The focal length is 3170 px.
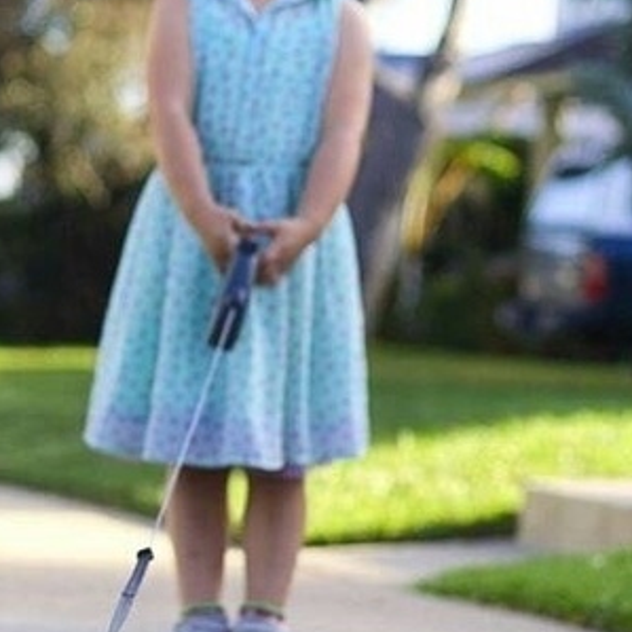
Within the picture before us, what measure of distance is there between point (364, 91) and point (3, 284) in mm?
26500

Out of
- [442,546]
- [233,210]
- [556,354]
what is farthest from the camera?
[556,354]

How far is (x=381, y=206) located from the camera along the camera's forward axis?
81.2 ft

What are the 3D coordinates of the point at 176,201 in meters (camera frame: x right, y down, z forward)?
(-0.33, -0.27, 7.53)

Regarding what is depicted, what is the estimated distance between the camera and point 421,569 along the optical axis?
11787 mm

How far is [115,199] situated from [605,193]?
38.3ft

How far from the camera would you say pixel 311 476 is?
47.4 feet

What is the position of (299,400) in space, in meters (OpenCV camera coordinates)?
(-0.04, 0.20, 7.59)

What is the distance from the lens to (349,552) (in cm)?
1240

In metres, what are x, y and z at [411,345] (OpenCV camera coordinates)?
(0.96, 0.30, 31.93)

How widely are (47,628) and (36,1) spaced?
24.9 metres

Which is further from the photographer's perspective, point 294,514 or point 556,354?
point 556,354

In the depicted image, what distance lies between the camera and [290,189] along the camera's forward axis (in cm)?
763

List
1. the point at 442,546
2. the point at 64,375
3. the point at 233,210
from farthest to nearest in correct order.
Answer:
the point at 64,375, the point at 442,546, the point at 233,210

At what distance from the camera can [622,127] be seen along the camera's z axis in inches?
823

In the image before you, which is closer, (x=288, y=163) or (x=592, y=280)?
(x=288, y=163)

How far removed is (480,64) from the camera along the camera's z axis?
1713 inches

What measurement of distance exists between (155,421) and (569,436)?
8.26 m

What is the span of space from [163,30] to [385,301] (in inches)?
997

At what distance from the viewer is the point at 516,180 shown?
33.8 metres

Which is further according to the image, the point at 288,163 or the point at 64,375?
the point at 64,375

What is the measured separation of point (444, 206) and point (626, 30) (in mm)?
12630

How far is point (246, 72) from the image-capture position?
7.69 meters
